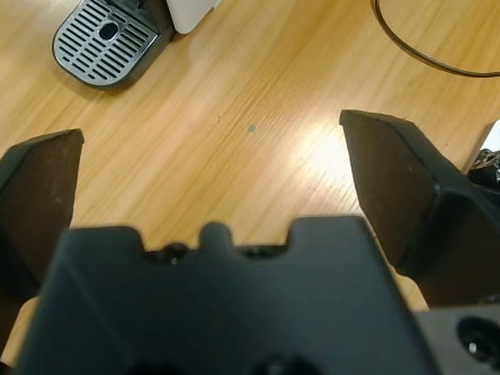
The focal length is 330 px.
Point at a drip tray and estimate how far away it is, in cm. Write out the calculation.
Position in the image: (105, 47)
Endpoints: (65, 20), (142, 72)
Span in the image = sqrt((142 - 65)**2 + (72 - 20)**2) = 93 px
True span ~ 8.5 cm
Distance = focal length * true span / span in the image = 330 * 8.5 / 93 = 30.2 cm
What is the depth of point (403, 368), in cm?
4.0
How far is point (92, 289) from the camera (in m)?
0.05
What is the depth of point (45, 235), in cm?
9.3
